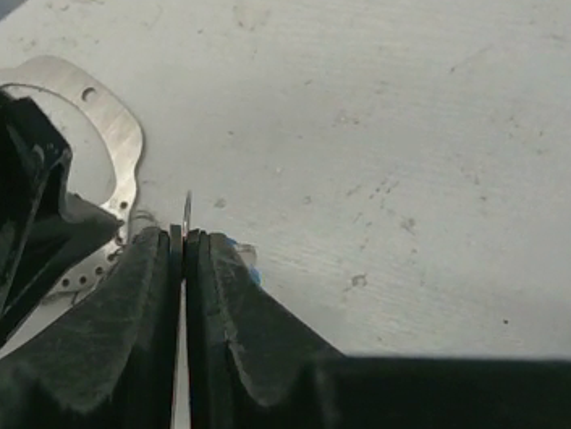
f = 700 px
Depth reading at pixel (460, 327) (inches)? Roughly is fine.
12 in
what depth is pixel (494, 339) at
In inches, please. Roughly is fine.
12 in
Given pixel (558, 353) and pixel (164, 203), return the one farther from the camera.
pixel (164, 203)
the depth at pixel (122, 26) (inches)? Roughly is fine.
16 in
